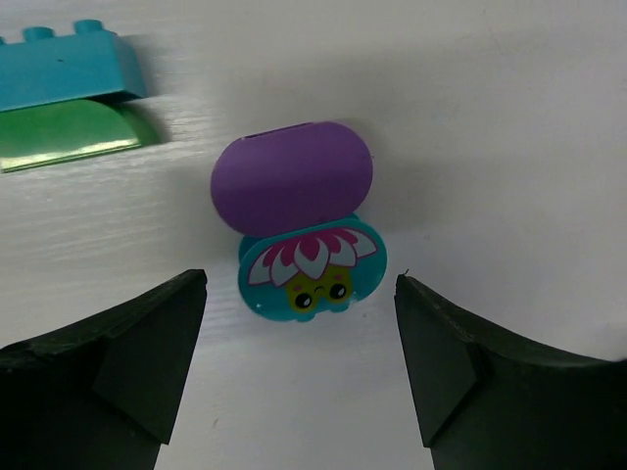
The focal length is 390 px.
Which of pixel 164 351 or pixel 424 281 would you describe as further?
pixel 424 281

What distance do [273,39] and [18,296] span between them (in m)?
0.160

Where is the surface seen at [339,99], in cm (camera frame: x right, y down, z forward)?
(1.2, -6.2, 17.2)

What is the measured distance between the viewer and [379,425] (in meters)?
0.227

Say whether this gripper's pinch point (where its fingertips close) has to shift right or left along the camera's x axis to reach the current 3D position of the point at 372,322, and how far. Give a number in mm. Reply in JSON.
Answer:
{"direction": "right", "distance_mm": 38}

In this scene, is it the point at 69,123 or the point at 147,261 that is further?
the point at 147,261

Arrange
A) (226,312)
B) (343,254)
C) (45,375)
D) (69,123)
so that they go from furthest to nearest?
(226,312) → (343,254) → (69,123) → (45,375)

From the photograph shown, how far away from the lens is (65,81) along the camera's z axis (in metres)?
0.125

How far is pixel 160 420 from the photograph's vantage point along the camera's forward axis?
0.109 meters

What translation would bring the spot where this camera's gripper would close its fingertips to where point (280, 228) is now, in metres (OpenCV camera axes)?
(-0.007, -0.020, 0.002)

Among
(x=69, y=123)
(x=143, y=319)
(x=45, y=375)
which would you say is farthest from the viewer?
(x=69, y=123)

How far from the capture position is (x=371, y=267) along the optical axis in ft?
0.534

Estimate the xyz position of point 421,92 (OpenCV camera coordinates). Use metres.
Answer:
(0.050, -0.068, 0.177)

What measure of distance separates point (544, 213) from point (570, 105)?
2.21 inches

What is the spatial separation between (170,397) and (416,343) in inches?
3.02

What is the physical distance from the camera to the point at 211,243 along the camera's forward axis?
180 millimetres

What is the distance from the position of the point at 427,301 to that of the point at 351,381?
12.2 cm

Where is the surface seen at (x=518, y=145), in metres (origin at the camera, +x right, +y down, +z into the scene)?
(0.104, -0.047, 0.193)

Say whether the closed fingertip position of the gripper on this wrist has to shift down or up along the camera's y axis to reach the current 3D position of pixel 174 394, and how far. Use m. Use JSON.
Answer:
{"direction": "down", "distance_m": 0.032}

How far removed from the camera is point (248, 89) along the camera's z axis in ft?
0.539

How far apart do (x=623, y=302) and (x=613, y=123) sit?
11.0 centimetres

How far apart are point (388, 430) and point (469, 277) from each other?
10.4 centimetres

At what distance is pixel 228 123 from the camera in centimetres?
16.7

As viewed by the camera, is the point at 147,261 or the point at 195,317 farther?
the point at 147,261

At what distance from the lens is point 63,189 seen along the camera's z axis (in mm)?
162

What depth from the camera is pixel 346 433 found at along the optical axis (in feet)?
0.737

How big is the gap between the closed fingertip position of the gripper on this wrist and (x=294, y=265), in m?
0.009
